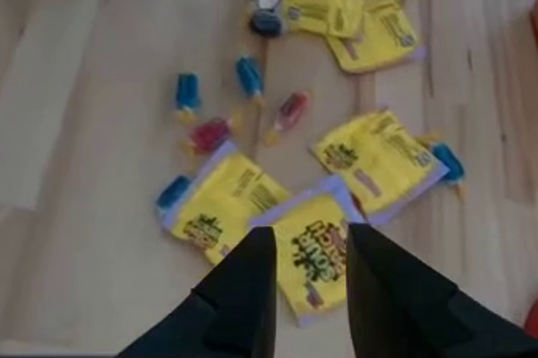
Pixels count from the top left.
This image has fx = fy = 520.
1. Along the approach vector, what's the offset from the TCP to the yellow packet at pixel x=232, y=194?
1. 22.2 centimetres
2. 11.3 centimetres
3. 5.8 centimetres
1
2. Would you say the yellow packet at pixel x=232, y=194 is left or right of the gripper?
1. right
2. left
2
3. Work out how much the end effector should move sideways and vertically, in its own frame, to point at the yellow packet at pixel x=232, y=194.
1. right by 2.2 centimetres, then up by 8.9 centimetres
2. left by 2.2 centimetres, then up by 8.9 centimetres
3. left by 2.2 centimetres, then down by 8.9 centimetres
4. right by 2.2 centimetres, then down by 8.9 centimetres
3
